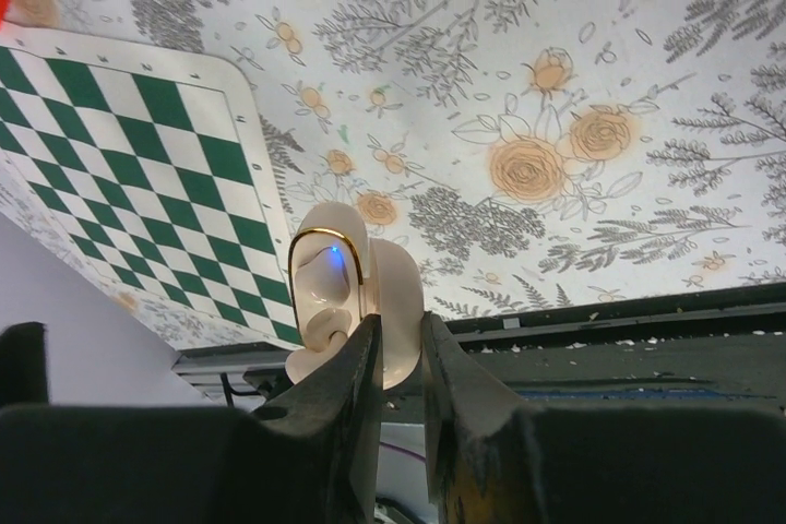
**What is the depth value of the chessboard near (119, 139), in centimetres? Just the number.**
36.5

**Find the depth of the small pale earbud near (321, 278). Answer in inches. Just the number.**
5.5

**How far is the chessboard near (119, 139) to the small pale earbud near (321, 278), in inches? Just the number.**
12.4

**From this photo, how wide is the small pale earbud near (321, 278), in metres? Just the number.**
0.017

